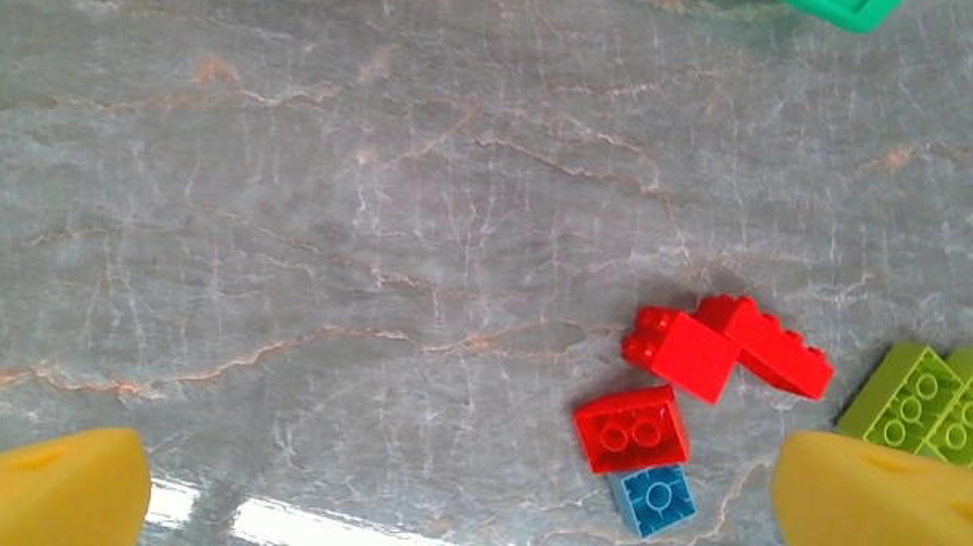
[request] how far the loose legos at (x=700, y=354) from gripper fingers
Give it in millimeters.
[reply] 241 mm
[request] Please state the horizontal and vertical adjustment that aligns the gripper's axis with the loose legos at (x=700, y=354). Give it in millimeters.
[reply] right: 116 mm and down: 115 mm
